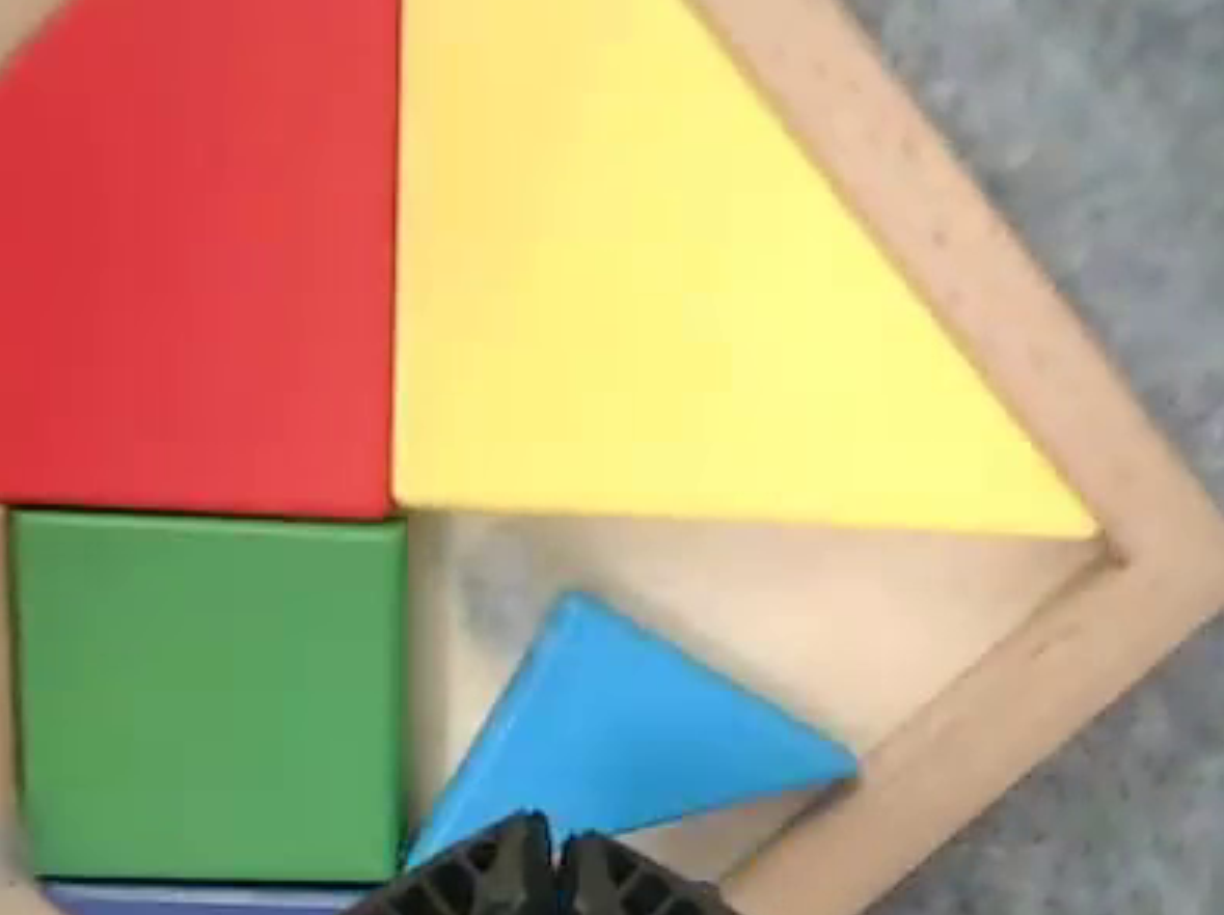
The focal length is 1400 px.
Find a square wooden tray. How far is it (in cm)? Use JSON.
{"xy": [1072, 624], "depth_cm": 14.4}
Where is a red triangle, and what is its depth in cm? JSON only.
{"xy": [116, 297], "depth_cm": 12.8}
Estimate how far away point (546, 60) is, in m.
0.13
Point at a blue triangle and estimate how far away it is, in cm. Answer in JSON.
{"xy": [615, 736], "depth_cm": 14.3}
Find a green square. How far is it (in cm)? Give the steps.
Position in the image: (207, 658)
Edges: (20, 694), (403, 700)
Apparent span = √((403 - 20)² + (700 - 694)²) = 383 px
Physical span ≈ 3.6 cm
Distance from the camera = focal length × physical span / apparent span = 1400 × 3.6 / 383 = 13.2 cm
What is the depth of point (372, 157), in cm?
12.7
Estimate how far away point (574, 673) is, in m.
0.14
